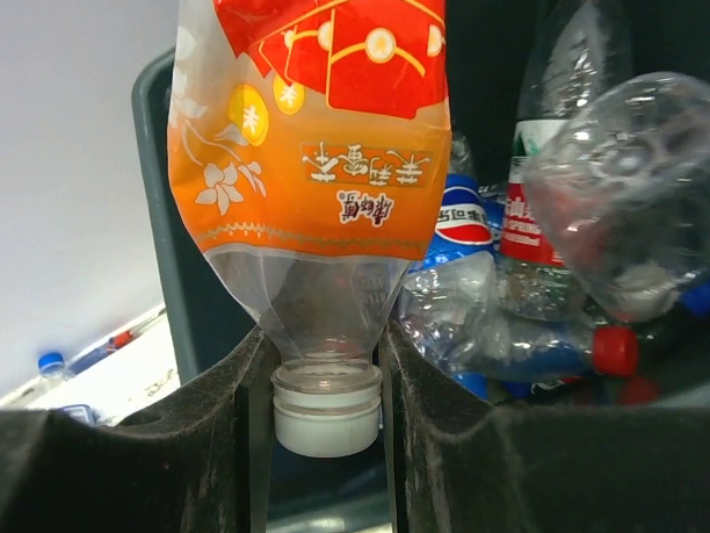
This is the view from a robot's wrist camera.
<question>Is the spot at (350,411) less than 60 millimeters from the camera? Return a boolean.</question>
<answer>false</answer>
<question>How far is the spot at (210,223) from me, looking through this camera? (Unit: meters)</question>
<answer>0.103 meters</answer>
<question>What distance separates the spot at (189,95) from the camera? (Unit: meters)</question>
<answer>0.095 meters</answer>
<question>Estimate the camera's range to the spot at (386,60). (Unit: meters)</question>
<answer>0.091 meters</answer>
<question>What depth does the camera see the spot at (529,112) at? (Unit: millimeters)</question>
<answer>293 millimeters</answer>
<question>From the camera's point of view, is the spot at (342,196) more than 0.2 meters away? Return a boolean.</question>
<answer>false</answer>
